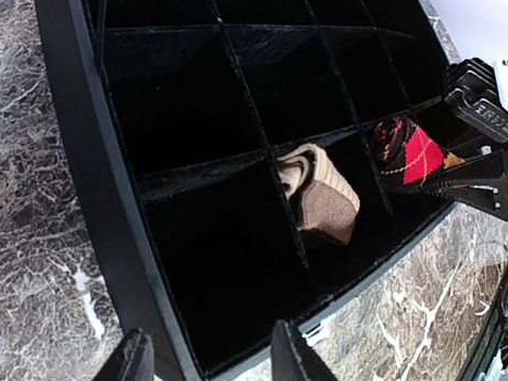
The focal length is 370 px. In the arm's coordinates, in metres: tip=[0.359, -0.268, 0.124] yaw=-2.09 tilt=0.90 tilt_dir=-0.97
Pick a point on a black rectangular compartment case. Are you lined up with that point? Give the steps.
Black rectangular compartment case: pixel (219, 35)
Where the gripper would land if it went straight down: (161, 326)
Error right in the image ≈ 0.035 m
Error up in the image ≈ 0.142 m
Image right, in the arm's axes = (cos(yaw), sin(yaw)) = (cos(-2.09), sin(-2.09)) = (-0.496, -0.868)
Image up, in the arm's axes = (-sin(yaw), cos(yaw)) = (0.868, -0.496)
Move = error right * image right + error up * image up = 0.035 * (-0.496, -0.868) + 0.142 * (0.868, -0.496) = (0.106, -0.101) m
Goal = tip + move = (0.359, -0.268) + (0.106, -0.101) = (0.465, -0.369) m
Distance to move = sqrt(0.106^2 + (-0.101)^2) = 0.146 m
Lined up (within 0.02 m)? 0.146 >= 0.02, so no
